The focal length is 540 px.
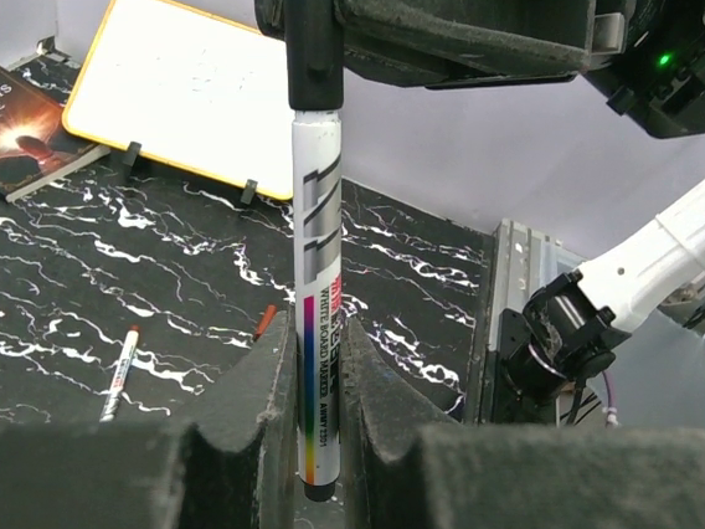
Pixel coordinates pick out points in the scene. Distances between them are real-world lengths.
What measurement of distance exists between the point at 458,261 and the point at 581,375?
0.245 m

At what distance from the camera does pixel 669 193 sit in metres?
0.727

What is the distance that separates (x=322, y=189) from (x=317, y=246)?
1.2cm

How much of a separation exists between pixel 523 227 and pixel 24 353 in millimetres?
662

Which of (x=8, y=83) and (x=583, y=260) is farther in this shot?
(x=583, y=260)

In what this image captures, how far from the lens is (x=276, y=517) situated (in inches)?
2.65

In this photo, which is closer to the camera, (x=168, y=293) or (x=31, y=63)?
(x=168, y=293)

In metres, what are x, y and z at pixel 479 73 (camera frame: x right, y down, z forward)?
(0.037, -0.055, 0.157)

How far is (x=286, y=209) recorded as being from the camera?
691 millimetres

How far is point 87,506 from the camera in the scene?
30 mm

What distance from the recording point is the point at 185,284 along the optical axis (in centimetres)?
55.7

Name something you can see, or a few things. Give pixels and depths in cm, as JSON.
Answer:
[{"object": "black cap", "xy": [313, 36], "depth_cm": 9.5}]

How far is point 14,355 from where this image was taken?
44.7 centimetres

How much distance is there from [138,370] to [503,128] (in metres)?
0.543

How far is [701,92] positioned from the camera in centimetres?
24.5

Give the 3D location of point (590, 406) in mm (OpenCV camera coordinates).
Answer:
(266, 160, 612)

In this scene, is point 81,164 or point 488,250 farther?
point 488,250

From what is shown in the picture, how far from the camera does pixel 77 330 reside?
0.482m
